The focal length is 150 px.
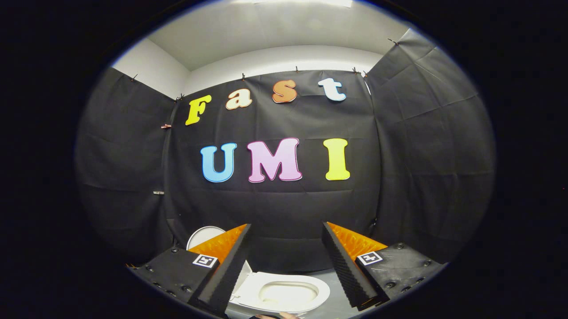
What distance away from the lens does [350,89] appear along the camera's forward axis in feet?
2.987

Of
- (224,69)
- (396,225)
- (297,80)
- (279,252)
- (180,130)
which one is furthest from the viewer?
(224,69)

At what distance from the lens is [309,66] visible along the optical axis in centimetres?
106.5

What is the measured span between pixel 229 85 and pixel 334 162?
48.56 inches

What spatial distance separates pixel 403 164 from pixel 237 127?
1128mm

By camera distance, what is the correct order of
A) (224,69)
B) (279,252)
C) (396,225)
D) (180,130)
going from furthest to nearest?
(224,69) → (180,130) → (279,252) → (396,225)

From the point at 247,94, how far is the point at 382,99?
3.413 ft

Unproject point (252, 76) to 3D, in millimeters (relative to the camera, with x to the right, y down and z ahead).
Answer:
(-337, -965, 1101)

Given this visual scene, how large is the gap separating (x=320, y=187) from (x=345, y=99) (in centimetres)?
75.1

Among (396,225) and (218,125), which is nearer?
(396,225)

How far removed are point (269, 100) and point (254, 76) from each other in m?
0.431

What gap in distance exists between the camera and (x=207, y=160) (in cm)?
99.8

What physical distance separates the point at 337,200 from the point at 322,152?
34.5 cm

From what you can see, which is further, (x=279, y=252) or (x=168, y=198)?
(x=168, y=198)

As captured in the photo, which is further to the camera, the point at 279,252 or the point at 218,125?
the point at 218,125

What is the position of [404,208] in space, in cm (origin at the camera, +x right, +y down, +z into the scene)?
(64.5, 27.5, 57.5)

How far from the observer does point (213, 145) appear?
1011mm

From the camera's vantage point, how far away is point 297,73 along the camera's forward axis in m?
1.028

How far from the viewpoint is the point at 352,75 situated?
3.073 ft

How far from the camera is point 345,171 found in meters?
0.838

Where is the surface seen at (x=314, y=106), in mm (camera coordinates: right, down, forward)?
(185, -470, 932)

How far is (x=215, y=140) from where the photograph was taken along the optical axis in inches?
39.96

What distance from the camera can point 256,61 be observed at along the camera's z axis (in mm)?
1224
